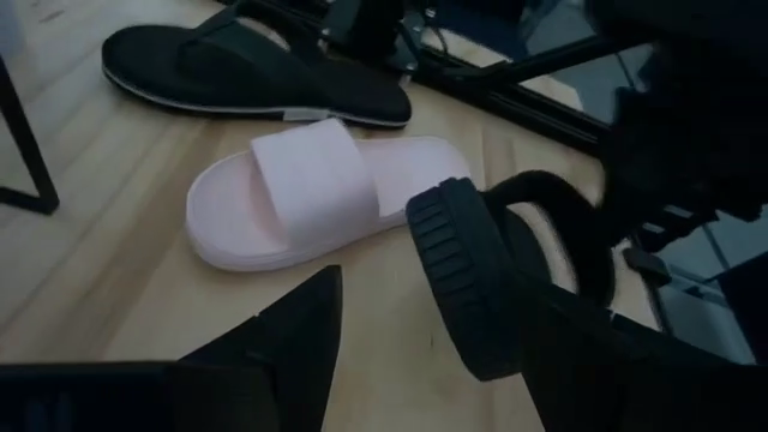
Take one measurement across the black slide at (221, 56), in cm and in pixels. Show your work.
Actual size ≈ 25.3 cm
Opposite edges: (102, 48), (368, 68)
Size in the image = √((368 − 102)² + (68 − 48)²) = 267 px
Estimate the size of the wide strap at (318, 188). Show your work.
Actual size ≈ 8.9 cm
Opposite edges: (302, 127), (332, 238)
Size in the image = √((332 − 302)² + (238 − 127)²) = 115 px
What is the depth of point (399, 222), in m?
0.343
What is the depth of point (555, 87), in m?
0.645
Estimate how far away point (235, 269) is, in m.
0.265
